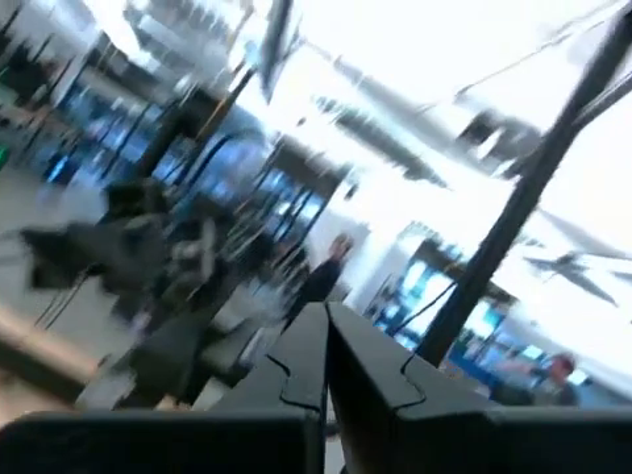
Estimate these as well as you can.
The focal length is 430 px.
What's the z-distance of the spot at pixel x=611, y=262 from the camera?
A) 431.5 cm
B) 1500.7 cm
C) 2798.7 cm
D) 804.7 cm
A
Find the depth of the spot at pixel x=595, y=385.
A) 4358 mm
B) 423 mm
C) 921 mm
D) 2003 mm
A
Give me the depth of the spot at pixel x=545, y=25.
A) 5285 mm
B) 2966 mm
B
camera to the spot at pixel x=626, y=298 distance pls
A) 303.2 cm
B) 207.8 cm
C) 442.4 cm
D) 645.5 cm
C
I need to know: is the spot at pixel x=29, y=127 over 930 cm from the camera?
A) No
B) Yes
A
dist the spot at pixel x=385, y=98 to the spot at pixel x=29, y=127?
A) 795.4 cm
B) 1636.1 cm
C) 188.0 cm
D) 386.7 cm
D
